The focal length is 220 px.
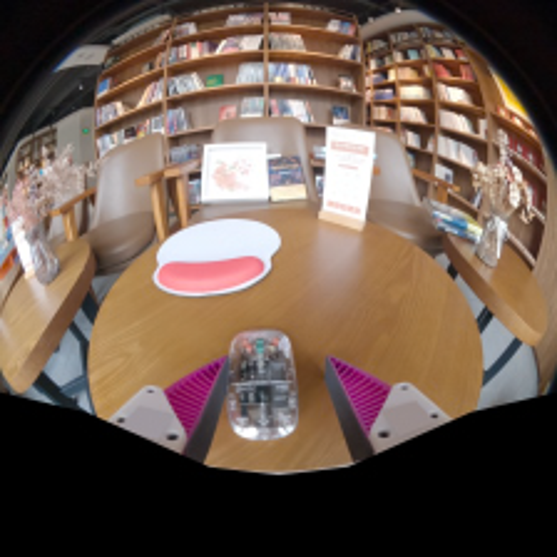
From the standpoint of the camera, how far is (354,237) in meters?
0.42

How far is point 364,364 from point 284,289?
14.7 cm

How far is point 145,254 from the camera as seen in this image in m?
0.37

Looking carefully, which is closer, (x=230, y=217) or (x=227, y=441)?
(x=227, y=441)

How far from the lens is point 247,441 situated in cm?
14.4

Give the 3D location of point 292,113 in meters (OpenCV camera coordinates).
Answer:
(0.116, -1.425, 1.482)

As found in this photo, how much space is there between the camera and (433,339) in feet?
0.72

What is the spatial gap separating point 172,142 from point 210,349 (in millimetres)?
2146

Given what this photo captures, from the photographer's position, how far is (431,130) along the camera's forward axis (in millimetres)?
1704

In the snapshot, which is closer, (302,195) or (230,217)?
(230,217)

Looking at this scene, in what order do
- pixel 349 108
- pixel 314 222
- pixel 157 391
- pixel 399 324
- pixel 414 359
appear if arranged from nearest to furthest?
pixel 157 391
pixel 414 359
pixel 399 324
pixel 314 222
pixel 349 108

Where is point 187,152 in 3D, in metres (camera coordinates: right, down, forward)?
(-0.819, -1.124, 1.598)

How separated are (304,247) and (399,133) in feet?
10.55

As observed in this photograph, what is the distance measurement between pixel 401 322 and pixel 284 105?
1953mm

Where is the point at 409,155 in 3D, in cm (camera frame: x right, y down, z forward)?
(183.6, -172.4, 228.1)

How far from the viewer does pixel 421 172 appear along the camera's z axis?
103.8 cm

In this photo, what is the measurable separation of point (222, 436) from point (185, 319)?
0.502 feet

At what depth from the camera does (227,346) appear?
22.5 cm

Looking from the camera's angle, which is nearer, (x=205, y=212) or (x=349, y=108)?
(x=205, y=212)

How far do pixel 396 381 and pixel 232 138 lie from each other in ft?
3.64

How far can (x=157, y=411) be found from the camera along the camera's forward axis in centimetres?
7.5

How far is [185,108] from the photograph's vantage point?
146.3 cm

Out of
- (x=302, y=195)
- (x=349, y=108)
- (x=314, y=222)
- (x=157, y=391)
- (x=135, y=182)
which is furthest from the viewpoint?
(x=349, y=108)
